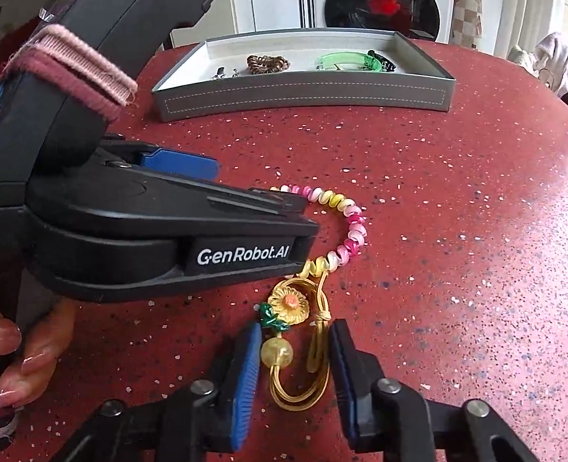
Work out how far point (301, 425) is from the camera's viewpoint.

It's roughly 102 millimetres from the lens.

Work out how far point (277, 32) is from the camera's viewpoint.

It's roughly 378 millimetres from the lens.

Work out how far point (344, 388) is from the camera's viewpoint.

It's roughly 77 millimetres from the lens.

